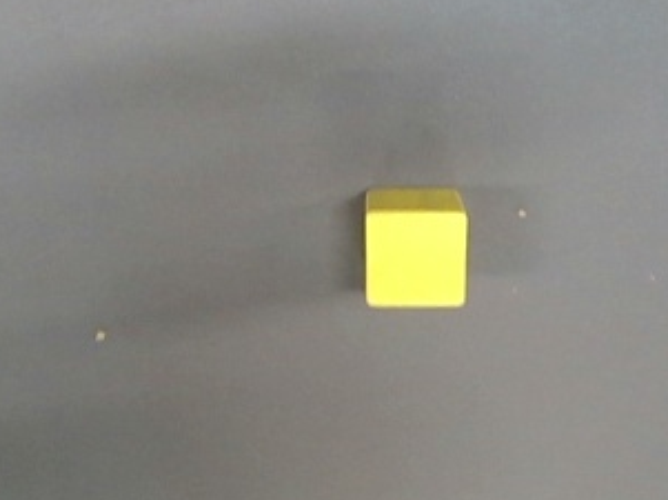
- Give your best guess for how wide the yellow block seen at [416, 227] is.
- About 4.8 cm
